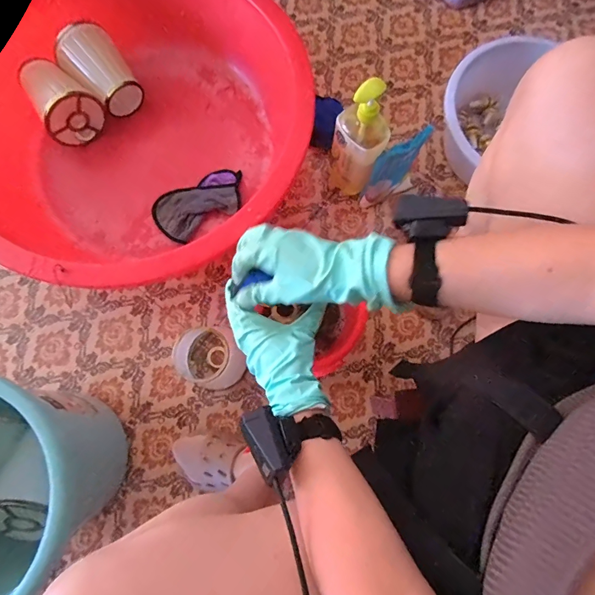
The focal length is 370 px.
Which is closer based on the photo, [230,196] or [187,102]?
[230,196]

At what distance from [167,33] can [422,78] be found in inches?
24.76

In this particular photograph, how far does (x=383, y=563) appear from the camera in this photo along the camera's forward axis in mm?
281

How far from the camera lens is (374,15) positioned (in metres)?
0.968

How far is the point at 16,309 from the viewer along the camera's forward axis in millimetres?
788

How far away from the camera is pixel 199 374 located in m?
0.752

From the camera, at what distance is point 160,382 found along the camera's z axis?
0.754m

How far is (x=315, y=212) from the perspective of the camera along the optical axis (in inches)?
32.84

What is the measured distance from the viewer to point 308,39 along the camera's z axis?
37.15 inches

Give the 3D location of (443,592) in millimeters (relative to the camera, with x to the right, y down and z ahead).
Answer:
(119, 239, 301)

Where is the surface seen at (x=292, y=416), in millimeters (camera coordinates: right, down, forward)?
(-5, 120, 375)

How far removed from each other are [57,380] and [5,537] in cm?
29.3

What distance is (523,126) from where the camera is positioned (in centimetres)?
38.7

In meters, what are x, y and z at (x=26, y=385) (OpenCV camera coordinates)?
(-0.547, 0.177, 0.749)

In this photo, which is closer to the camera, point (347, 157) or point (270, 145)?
point (347, 157)

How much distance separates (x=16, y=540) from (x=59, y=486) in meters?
0.152

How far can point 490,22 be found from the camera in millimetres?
987

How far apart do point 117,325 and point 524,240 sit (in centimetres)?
74.6

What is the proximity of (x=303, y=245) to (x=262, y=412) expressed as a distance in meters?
0.177

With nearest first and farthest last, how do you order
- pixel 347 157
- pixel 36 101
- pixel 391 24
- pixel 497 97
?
pixel 347 157, pixel 36 101, pixel 497 97, pixel 391 24

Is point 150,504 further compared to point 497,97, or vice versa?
point 497,97

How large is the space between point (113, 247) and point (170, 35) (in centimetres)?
53.4

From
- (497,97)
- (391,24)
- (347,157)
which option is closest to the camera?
(347,157)
